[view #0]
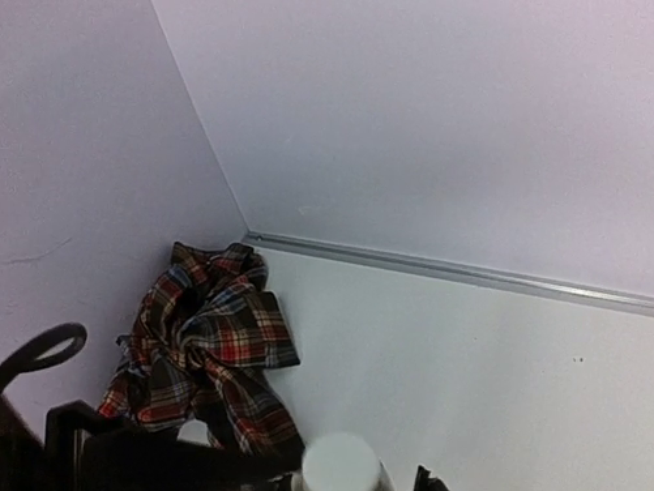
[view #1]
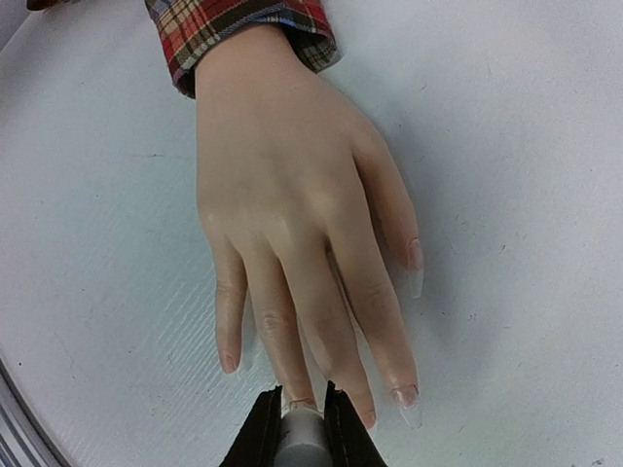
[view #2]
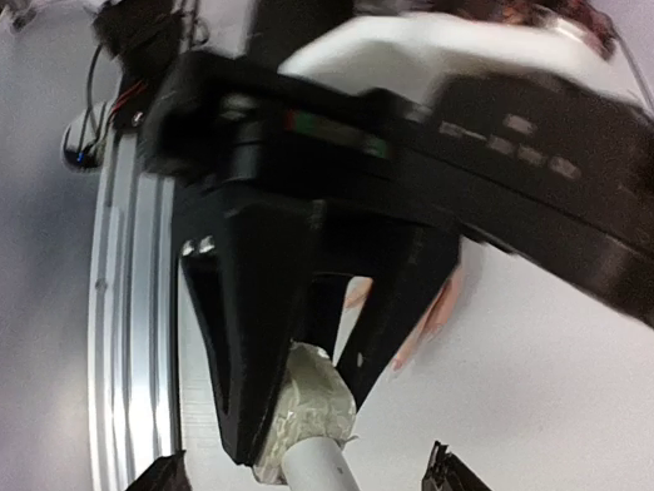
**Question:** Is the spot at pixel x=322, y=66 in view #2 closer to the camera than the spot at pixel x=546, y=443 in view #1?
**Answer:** Yes.

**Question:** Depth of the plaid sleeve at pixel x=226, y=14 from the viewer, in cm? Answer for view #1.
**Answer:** About 13.0 cm.

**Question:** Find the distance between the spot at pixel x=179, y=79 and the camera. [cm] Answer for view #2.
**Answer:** About 8.6 cm.

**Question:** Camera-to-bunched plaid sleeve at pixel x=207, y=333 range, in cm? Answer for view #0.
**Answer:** About 59.3 cm.

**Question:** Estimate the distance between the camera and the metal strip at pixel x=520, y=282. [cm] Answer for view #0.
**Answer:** About 65.0 cm.

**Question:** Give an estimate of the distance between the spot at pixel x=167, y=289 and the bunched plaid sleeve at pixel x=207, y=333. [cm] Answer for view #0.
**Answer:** About 13.5 cm.

